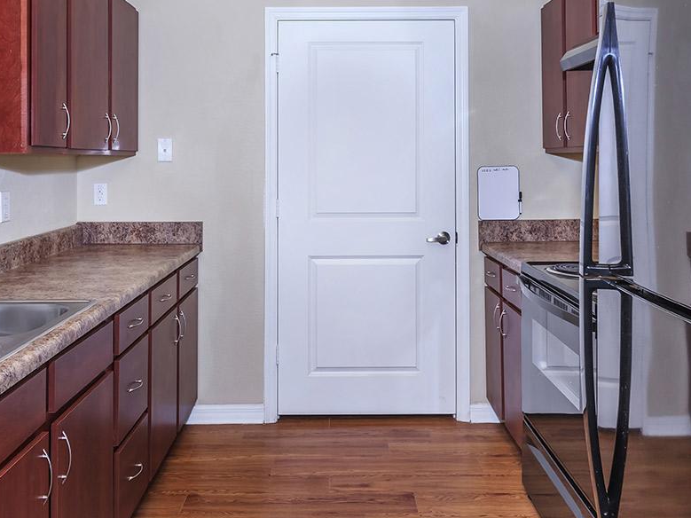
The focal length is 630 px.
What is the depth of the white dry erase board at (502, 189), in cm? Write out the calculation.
Edge pixels: (499, 166), (499, 220)
Real size ≈ 27.9 cm
Size in the image = 220 - 166 = 54 px
Depth = focal length × real size / size in the image = 630 × 27.9 / 54 = 325.5 cm
